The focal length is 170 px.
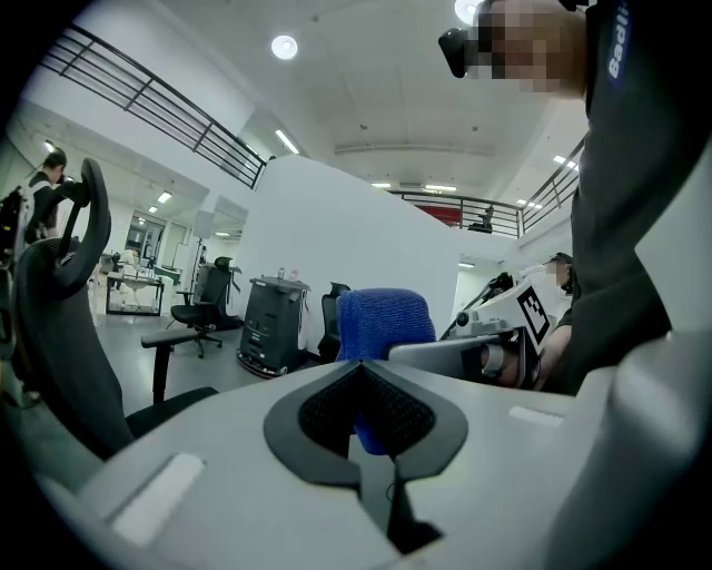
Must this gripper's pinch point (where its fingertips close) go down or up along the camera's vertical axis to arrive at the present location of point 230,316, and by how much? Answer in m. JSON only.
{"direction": "down", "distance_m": 0.594}

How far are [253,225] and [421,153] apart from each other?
5.397 meters

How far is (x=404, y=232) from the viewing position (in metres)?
2.047

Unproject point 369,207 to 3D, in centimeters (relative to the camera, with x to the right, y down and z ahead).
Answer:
(16.0, -100.1, 223.7)

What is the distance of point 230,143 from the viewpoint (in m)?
2.359

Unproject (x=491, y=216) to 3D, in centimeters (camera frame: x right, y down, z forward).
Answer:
(298.0, -140.4, 305.7)

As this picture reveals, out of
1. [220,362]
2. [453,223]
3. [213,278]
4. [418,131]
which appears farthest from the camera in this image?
[418,131]

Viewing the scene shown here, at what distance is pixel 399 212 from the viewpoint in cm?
209.3

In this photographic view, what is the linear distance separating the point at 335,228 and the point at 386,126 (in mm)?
4323

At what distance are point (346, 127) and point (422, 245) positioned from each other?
5.137 meters

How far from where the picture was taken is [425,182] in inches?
232.39

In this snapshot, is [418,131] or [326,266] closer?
[326,266]

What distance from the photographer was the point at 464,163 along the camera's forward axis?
13.946ft

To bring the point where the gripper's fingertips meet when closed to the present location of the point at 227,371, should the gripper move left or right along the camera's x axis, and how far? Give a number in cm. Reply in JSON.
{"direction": "left", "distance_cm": 139.8}

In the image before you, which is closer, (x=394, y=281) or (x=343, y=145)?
(x=394, y=281)

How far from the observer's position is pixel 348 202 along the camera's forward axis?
7.722ft

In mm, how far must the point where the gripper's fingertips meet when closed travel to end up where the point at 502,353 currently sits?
126

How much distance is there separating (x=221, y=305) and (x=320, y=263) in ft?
5.902

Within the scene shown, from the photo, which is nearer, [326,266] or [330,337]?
[330,337]

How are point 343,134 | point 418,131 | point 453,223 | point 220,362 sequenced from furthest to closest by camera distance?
point 343,134 → point 418,131 → point 453,223 → point 220,362

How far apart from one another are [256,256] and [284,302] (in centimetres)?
174.6

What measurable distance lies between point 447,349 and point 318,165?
134.11 inches

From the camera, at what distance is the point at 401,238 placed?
2.054 meters

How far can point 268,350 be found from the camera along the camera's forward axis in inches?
60.96

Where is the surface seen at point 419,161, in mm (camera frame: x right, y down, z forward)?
(2141, -4079, 4949)

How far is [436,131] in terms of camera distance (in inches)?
142.49

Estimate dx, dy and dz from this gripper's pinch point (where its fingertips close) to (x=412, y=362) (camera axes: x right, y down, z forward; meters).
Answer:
(0.032, 0.009, 0.004)
